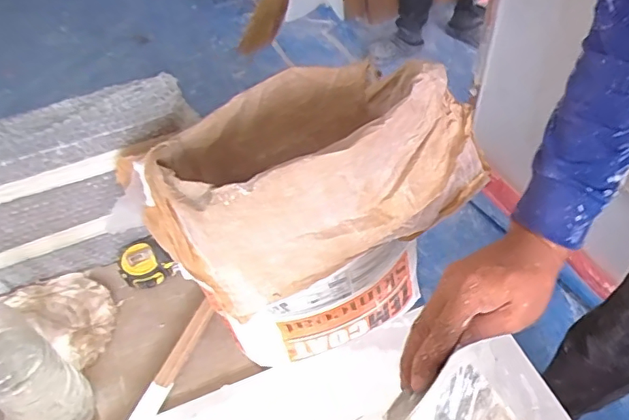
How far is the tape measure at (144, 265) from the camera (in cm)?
74.9
